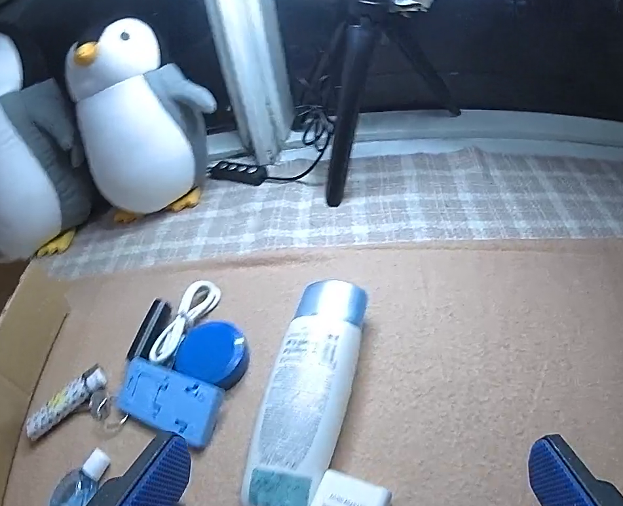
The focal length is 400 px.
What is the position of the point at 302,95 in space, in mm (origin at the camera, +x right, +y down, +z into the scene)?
(-13, -174, 426)

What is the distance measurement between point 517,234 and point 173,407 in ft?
0.945

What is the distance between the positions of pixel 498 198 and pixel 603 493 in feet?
1.039

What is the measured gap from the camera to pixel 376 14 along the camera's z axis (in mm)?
288

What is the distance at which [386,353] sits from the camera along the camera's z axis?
9.54 inches

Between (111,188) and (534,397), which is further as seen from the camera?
(111,188)

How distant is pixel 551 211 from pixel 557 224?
1.8 centimetres

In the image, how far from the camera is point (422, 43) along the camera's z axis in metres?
0.390

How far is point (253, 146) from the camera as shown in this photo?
17.37 inches

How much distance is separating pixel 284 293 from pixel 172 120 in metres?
0.202

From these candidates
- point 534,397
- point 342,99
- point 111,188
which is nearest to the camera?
point 534,397

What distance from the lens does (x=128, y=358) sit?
25.9cm

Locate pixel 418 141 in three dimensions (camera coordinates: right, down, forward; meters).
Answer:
(0.114, -0.126, 0.427)

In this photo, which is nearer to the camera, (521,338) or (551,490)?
(551,490)

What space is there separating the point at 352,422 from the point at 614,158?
431 millimetres

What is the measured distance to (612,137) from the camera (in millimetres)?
391

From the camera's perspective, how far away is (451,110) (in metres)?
0.425

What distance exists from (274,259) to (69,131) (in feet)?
0.887

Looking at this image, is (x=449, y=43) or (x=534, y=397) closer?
(x=534, y=397)

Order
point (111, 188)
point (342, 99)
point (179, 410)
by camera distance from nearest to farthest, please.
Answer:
point (179, 410), point (342, 99), point (111, 188)

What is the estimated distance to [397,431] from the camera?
204 mm

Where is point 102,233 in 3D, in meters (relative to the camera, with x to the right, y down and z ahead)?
(-0.234, -0.030, 0.415)

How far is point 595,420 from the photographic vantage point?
17.9 cm
